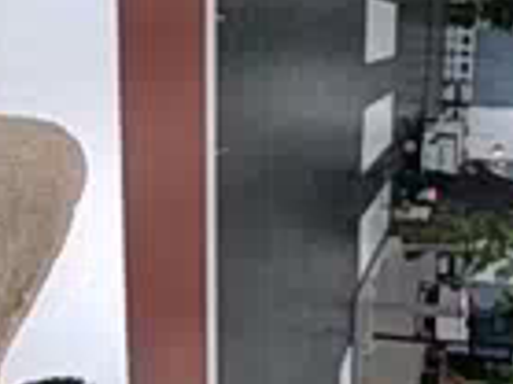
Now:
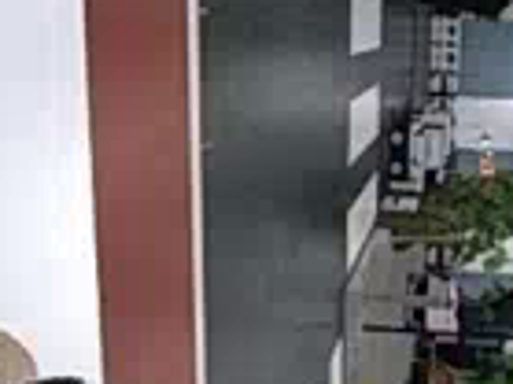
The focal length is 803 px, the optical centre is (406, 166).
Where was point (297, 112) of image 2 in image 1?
[311, 119]
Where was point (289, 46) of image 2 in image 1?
[305, 53]
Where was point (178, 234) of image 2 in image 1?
[192, 239]
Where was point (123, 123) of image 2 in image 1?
[140, 128]
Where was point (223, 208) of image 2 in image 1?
[237, 214]
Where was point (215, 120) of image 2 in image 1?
[231, 125]
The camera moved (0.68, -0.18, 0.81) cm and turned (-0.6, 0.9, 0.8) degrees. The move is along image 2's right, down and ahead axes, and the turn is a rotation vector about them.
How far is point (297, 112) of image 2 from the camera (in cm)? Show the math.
Same point in image 1: (311, 119)
Lens distortion: small
Without the rotation = (311, 119) rotated by (0.6, -0.9, -0.8) degrees = (297, 112)
Shift in x = 297 - 297 = 0 px, too small to triangulate
Depth ≈ 486.2 cm
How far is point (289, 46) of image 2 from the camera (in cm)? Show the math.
Same point in image 1: (305, 53)
Lens distortion: small
Without the rotation = (305, 53) rotated by (0.6, -0.9, -0.8) degrees = (290, 46)
Shift in x = 290 - 289 = 1 px, too small to triangulate
Depth ≈ 458.8 cm
